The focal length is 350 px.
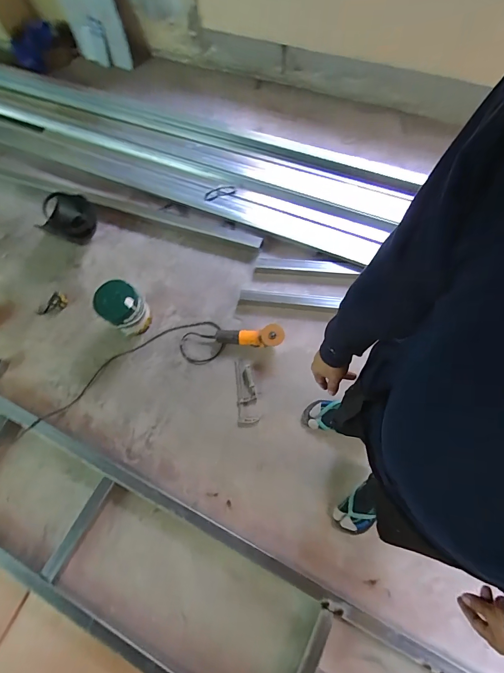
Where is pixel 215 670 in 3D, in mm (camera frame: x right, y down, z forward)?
(-109, 1007, 1053)

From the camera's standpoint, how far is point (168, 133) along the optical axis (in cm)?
171.4

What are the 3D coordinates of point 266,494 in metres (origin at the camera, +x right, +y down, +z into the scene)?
(0.051, 0.566, 1.248)

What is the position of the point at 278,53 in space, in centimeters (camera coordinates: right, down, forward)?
(12.8, -138.9, 170.9)

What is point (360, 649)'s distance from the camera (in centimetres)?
107.5

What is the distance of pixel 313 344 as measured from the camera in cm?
140.3

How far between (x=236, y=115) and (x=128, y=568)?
6.468 ft

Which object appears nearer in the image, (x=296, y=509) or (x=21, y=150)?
(x=296, y=509)

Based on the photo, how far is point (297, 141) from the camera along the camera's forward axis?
162.0cm

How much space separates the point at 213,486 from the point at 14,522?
2.341 feet

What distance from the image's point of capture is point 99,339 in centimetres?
143.2

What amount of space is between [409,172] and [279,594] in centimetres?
174.8

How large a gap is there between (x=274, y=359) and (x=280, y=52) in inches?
59.22

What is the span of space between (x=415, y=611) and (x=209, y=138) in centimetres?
203.1

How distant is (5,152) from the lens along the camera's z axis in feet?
5.702

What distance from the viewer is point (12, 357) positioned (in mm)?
1450

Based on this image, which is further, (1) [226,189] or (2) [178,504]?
(1) [226,189]

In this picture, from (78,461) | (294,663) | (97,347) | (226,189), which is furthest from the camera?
(226,189)

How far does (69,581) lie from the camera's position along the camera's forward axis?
1.150 meters

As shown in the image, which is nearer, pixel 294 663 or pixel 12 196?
pixel 294 663

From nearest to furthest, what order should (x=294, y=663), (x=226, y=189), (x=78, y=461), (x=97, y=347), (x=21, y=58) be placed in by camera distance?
(x=294, y=663), (x=78, y=461), (x=97, y=347), (x=226, y=189), (x=21, y=58)

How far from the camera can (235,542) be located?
115.8 cm

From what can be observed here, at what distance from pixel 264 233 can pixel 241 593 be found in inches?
52.45
